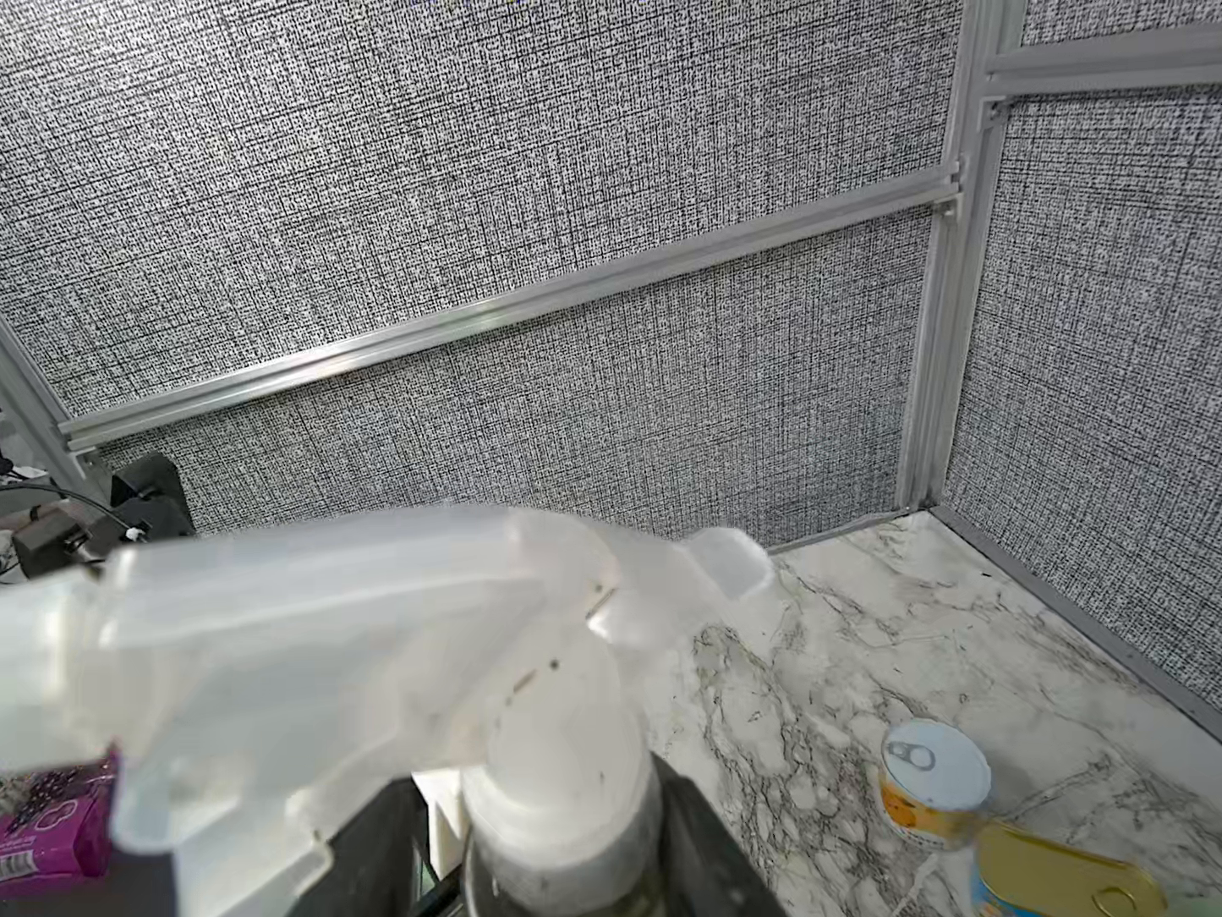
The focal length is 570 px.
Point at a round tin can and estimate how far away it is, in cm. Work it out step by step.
Pixel: (933, 763)
Opposite edges: (907, 837), (951, 727)
Size in the image = sqrt((951 - 907)^2 + (837 - 727)^2) = 118 px
Real size ≈ 9.2 cm
Depth = focal length * real size / size in the image = 570 * 9.2 / 118 = 44.4 cm
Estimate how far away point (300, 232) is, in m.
0.578
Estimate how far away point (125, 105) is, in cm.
51.2
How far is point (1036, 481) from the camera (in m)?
0.636
